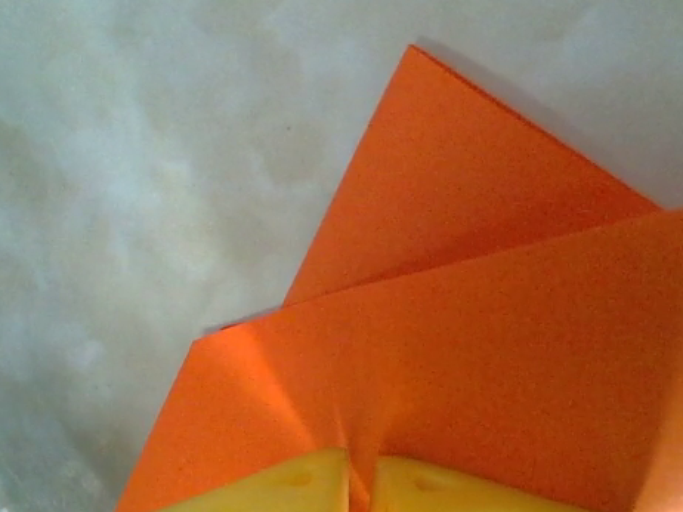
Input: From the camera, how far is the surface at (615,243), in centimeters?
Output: It's roughly 6.1 cm from the lens.
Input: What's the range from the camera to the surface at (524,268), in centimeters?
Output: Close to 6.7 cm.
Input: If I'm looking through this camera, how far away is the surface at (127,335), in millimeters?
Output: The depth is 122 mm.
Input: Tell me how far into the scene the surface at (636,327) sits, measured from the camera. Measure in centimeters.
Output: Close to 6.2 cm.
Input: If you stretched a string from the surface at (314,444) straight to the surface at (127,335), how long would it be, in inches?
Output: About 2.0 in.
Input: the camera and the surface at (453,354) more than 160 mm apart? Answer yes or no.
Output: No.
